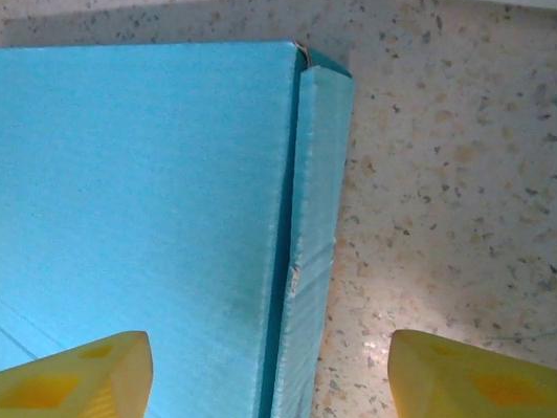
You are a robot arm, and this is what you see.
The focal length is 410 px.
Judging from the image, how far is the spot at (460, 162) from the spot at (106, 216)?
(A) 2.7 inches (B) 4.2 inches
(B) 4.2 inches
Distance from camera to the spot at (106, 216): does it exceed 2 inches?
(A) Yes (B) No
(A) Yes
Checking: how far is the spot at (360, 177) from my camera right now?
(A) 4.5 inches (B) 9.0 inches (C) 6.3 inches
(A) 4.5 inches
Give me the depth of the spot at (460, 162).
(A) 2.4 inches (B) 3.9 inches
(B) 3.9 inches
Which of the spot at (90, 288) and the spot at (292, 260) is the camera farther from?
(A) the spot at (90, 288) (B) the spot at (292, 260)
(A) the spot at (90, 288)
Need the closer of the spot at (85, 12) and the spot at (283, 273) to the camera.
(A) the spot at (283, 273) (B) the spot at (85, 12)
(A) the spot at (283, 273)
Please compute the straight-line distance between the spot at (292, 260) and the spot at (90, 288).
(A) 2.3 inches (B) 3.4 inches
(B) 3.4 inches
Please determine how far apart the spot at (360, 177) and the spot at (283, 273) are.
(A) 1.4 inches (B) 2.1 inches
(A) 1.4 inches
